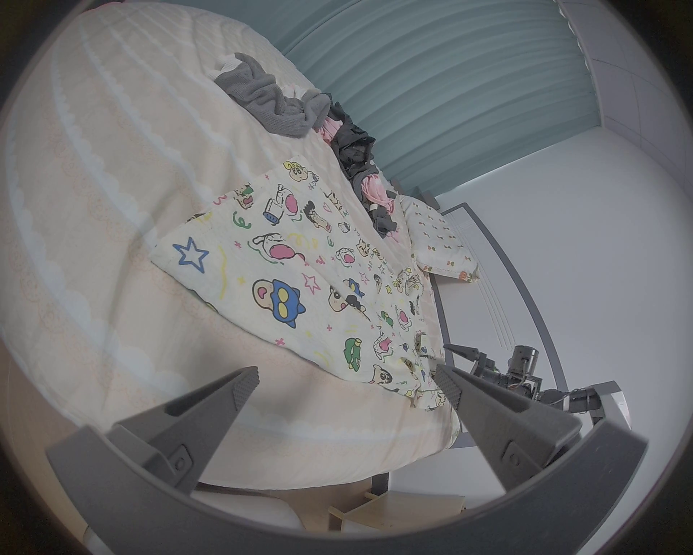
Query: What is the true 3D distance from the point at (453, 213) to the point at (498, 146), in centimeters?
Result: Roughly 80.4cm
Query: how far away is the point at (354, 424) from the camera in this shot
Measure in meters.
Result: Roughly 0.191m
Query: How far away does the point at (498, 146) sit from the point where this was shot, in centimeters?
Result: Roughly 109.7cm
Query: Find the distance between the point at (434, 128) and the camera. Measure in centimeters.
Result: Roughly 111.1cm
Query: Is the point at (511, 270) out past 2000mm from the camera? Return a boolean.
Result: False
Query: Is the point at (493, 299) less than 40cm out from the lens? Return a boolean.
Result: False
